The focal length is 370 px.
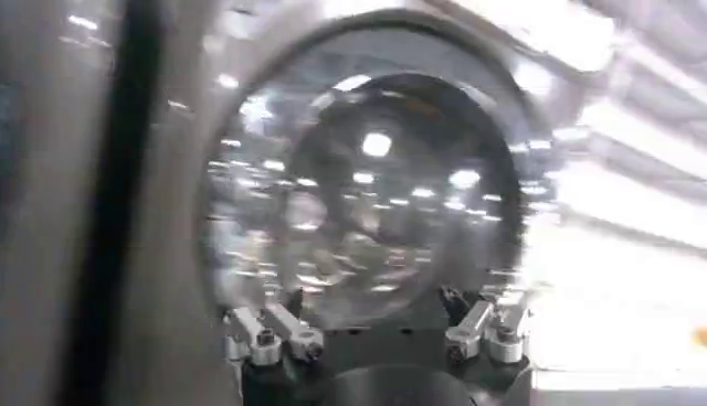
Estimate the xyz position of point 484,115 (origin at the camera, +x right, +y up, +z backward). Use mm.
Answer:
(202, 151, -583)

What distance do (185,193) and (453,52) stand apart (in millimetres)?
425

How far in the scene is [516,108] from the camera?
0.601 metres

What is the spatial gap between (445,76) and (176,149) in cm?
38.6

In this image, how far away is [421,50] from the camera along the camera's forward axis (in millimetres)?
526

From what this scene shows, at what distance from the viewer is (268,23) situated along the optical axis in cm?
43.8

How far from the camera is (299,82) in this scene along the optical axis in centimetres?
49.0

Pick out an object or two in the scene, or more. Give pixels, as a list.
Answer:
- round glass door [365, 188]

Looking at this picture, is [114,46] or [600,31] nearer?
[114,46]

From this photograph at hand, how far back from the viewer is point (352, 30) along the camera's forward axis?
0.489 m

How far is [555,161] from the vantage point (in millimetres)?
656

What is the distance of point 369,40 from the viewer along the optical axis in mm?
499

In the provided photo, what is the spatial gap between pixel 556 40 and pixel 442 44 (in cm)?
20.4

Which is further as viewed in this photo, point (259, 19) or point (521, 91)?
point (521, 91)

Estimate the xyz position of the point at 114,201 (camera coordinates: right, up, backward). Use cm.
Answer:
(-27.3, 1.0, -40.6)

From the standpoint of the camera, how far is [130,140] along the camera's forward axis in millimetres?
403

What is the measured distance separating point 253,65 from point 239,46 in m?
0.026
